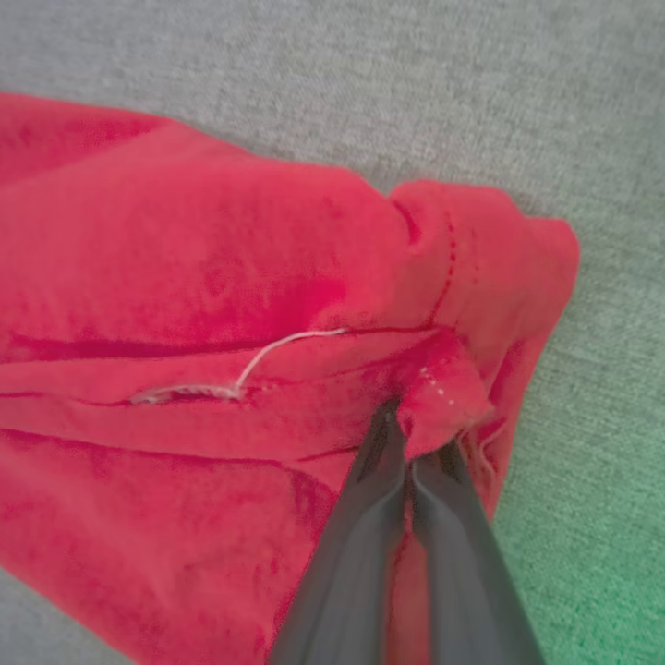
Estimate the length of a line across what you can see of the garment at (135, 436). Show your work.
Actual size ≈ 12.6 cm
Opposite edges: (94, 630), (201, 134)
Size in the image = √((201 − 94)² + (630 − 134)²) = 507 px
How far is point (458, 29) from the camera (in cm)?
9.8
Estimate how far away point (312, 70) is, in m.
0.104
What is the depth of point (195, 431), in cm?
9.9
